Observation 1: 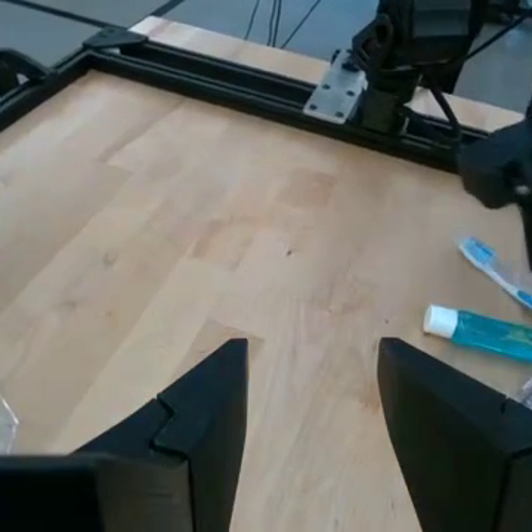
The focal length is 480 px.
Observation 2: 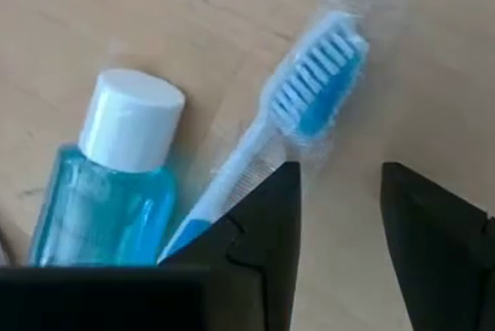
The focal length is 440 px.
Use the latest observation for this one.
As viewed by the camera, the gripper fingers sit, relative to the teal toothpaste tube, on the right.
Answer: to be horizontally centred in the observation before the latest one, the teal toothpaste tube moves left.
